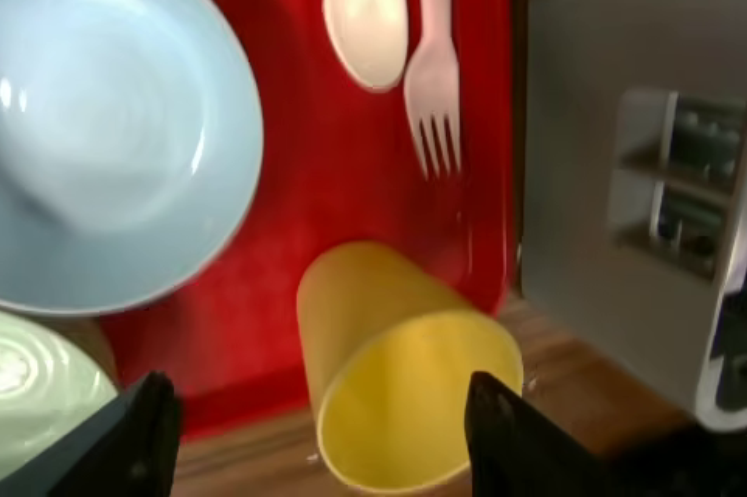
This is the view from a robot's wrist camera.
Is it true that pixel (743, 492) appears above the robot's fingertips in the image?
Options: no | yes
no

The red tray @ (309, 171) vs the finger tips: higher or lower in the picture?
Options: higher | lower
higher

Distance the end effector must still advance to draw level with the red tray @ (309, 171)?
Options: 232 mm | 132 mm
132 mm

